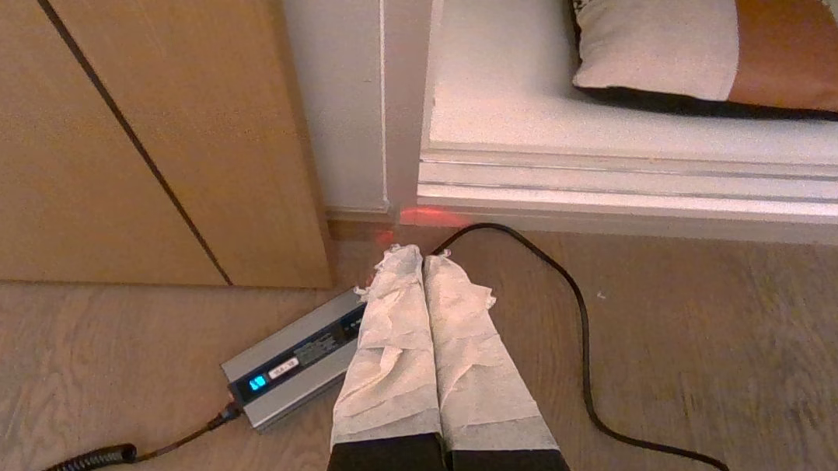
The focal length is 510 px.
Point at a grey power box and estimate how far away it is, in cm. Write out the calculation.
Location: (294, 364)
Edge pixels: (285, 327), (322, 390)
Size in pixels = √((322 − 285)² + (390 − 327)²) = 73 px
Real size ≈ 10.4 cm
Distance from the camera = focal length × real size / size in pixels = 510 × 10.4 / 73 = 72.7 cm
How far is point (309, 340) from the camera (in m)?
0.713
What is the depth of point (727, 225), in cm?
79.0
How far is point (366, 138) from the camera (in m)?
0.655
